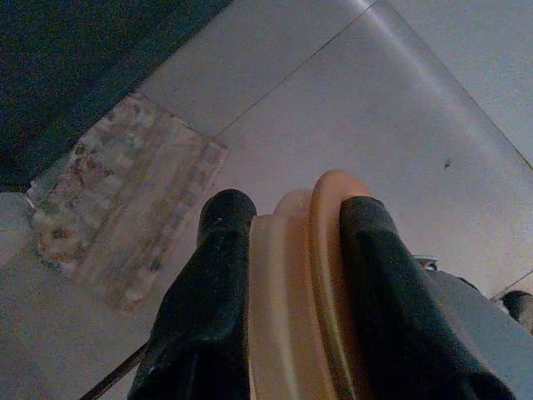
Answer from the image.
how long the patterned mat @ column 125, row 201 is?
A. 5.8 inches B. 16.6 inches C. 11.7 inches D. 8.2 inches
B.

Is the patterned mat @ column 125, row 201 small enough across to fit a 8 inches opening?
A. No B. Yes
A.

